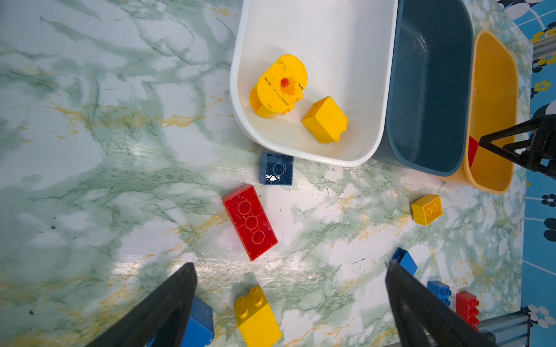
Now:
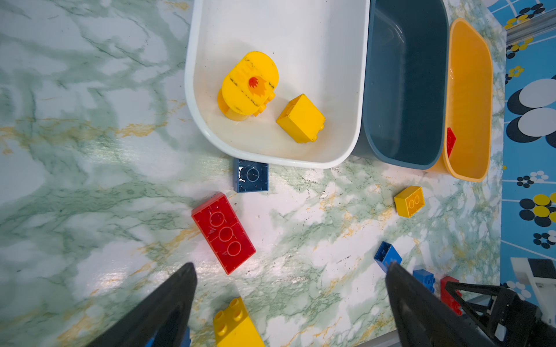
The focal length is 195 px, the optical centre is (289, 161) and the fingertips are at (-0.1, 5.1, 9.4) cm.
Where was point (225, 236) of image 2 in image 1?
[250, 225]
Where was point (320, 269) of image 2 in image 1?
[336, 268]
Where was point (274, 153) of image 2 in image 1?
[301, 149]
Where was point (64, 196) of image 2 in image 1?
[115, 175]
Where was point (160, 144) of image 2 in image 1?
[197, 135]
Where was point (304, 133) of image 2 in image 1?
[328, 133]
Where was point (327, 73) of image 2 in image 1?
[351, 78]
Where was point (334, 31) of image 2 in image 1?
[360, 39]
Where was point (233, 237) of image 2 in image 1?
[257, 226]
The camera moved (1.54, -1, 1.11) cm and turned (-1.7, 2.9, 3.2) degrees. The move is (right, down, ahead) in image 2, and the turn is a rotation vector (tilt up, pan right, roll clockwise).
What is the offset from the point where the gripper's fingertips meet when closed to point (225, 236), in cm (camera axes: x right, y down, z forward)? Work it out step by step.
Match in image 1: (250, 225)
Lens distortion: small
Corrected for the turn = (250, 225) rotated by (1.7, -2.9, -3.2) degrees = (244, 222)
Shift in x = 244 - 225 = 19 px
Pixels from centre = 244 - 289 = -45 px
Depth = (focal length * move right - pixels from centre * move ahead) / shift = (195 * 1.54 - (-45) * 1.11) / 19 = (300.3 - (-49.95)) / 19 = 350.25 / 19 = 18.4 cm
Right of the camera ~ -6.1 cm
Down from the camera ~ 6.7 cm
Offset = (right, down, depth) - fingertips = (-6.1, 6.7, 18.4) - (-0.1, 5.1, 9.4) = (-6.0, 1.6, 9.0) cm
Would the fingertips close on that exact spot? no
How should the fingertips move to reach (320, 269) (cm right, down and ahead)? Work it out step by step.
Match in image 1: (336, 268)
Lens distortion: small
Corrected for the turn = (336, 268) rotated by (1.7, -2.9, -3.2) degrees = (331, 257)
Shift in y = 257 - 269 = -12 px
Pixels from centre = 257 - 161 = 96 px
Depth = (focal length * move down - pixels from centre * move ahead) / shift = (195 * (-1) - 96 * 1.11) / (-12) = (-195 - 106.56) / (-12) = -301.56 / (-12) = 25.1 cm
Right of the camera ~ 4.0 cm
Down from the camera ~ 13.0 cm
Offset = (right, down, depth) - fingertips = (4.0, 13.0, 25.1) - (-0.1, 5.1, 9.4) = (4.1, 7.9, 15.7) cm
Would the fingertips close on that exact spot? no
